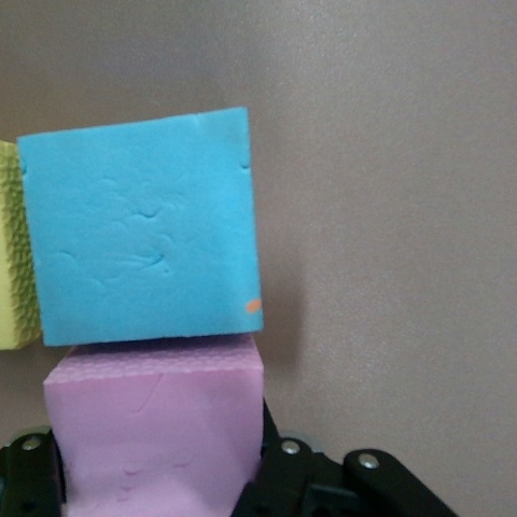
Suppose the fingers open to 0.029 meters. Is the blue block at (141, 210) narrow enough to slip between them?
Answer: no
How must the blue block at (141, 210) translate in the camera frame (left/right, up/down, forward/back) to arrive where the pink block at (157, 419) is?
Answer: right 0.004 meters, down 0.056 meters and forward 0.005 meters
